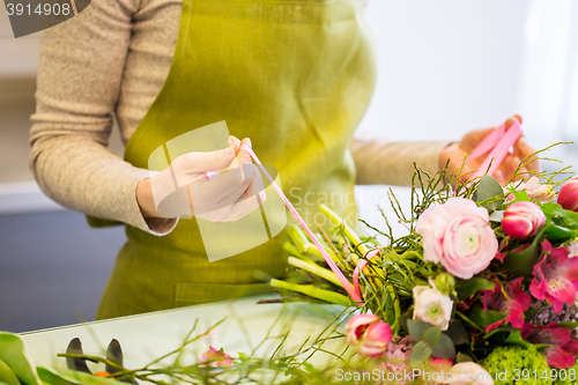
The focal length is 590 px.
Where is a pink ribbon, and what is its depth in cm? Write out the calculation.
Pixel: (308, 230)
Edge pixels: (243, 143), (361, 302)
Size in pixels = sqrt((361 - 243)^2 + (302 - 143)^2) = 198 px
Actual size ≈ 20.0 cm
Distance = focal length * actual size / size in pixels = 590 * 20.0 / 198 = 59.6 cm
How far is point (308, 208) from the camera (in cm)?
81.2
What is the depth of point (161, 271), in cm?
78.1
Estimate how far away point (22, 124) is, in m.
0.784
